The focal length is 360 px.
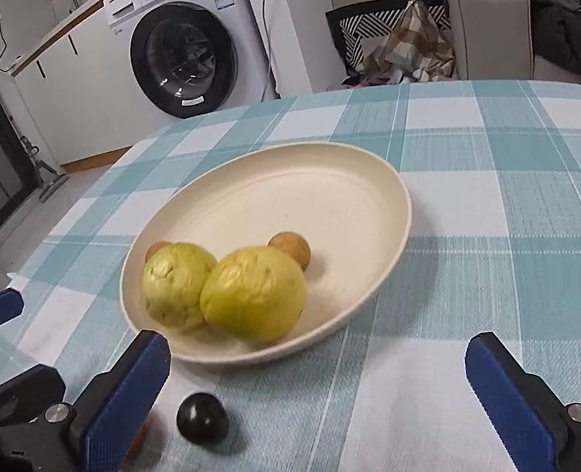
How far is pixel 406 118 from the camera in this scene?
330 millimetres

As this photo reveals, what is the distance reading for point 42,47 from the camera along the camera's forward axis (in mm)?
1447

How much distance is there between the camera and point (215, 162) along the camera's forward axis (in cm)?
37.7

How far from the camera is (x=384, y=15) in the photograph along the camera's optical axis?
127.9 cm

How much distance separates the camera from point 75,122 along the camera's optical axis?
1.749m

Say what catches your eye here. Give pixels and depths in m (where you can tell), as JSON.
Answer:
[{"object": "dark plum-like fruit", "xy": [202, 420], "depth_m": 0.142}, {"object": "plate", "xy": [360, 301]}]

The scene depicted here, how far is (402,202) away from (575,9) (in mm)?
925

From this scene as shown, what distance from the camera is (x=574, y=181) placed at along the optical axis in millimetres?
200

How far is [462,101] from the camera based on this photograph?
0.331 m

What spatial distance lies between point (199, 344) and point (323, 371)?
0.070 metres

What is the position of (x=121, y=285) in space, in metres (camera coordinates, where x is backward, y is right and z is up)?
(-0.216, -0.111, -0.032)

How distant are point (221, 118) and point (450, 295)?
0.413 m

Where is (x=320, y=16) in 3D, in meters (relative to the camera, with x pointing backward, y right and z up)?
(-1.260, 0.107, 0.889)

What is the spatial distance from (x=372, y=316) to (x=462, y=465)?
3.56 inches

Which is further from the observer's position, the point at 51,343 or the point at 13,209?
the point at 13,209

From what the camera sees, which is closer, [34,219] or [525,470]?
[525,470]

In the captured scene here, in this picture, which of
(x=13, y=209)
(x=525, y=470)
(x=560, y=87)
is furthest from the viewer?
(x=13, y=209)

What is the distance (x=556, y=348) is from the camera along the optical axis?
0.130m
